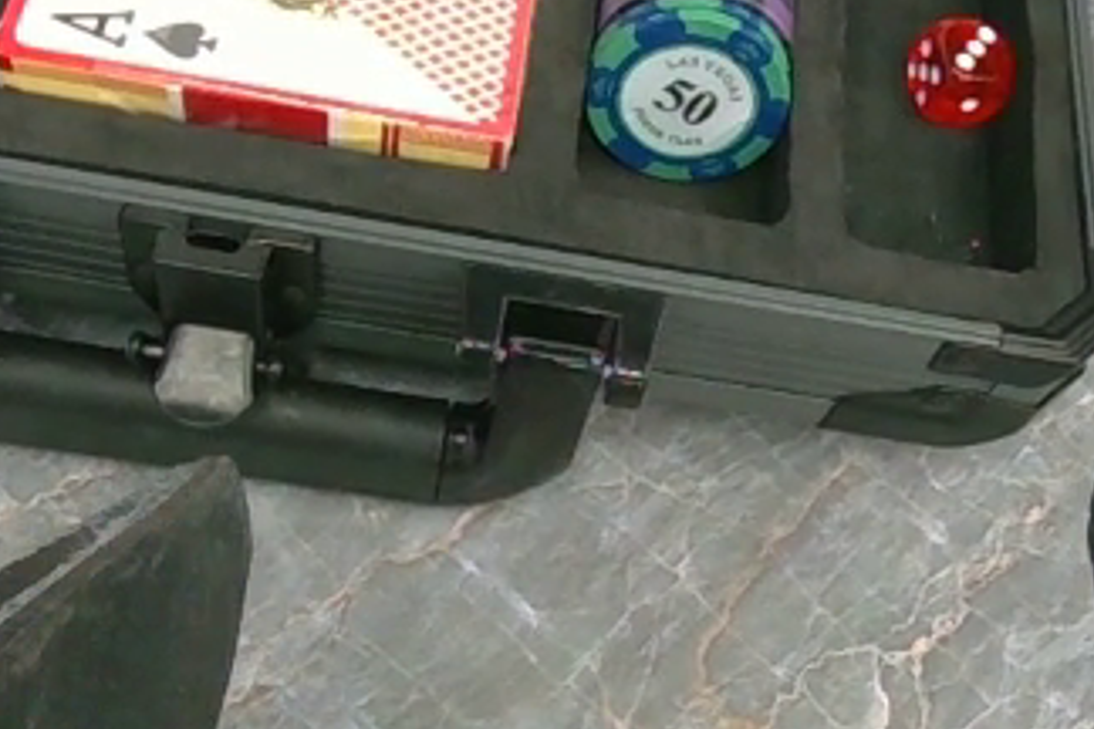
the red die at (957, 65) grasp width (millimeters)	24
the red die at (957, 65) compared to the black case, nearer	black case
